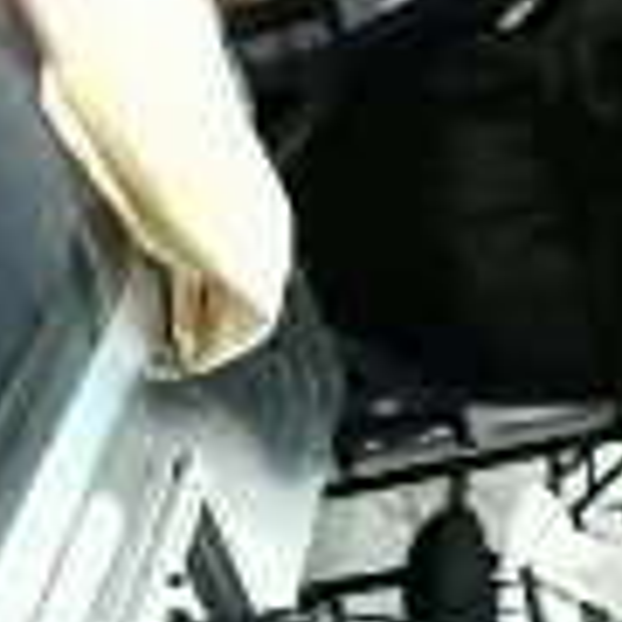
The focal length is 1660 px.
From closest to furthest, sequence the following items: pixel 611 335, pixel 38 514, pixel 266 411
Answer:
pixel 38 514, pixel 266 411, pixel 611 335

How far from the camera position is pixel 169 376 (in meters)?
0.960

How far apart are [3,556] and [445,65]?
1.084 m

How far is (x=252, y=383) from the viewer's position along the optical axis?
1106mm

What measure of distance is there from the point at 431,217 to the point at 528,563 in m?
0.398

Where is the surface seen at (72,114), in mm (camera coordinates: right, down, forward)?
(-130, -108, 909)

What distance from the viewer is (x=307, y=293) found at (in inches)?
49.80

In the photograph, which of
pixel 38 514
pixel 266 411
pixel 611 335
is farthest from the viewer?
pixel 611 335

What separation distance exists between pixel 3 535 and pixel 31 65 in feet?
0.916

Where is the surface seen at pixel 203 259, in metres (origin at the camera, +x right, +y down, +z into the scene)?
(-0.061, -0.030, 0.948)

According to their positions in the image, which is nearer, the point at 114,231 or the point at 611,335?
the point at 114,231

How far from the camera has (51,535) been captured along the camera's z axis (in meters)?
0.765

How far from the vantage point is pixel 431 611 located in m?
2.761

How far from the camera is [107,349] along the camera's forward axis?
0.875 m

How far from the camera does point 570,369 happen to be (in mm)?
1757

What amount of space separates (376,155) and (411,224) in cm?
8.1

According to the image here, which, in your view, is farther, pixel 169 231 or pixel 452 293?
pixel 452 293

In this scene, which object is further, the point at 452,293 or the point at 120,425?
the point at 452,293

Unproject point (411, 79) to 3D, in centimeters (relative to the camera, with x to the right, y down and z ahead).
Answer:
(9.9, -23.2, 173.0)

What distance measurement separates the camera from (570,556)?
6.576 ft

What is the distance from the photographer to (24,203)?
0.850m

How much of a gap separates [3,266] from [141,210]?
14.5cm

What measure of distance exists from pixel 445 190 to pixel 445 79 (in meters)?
0.113
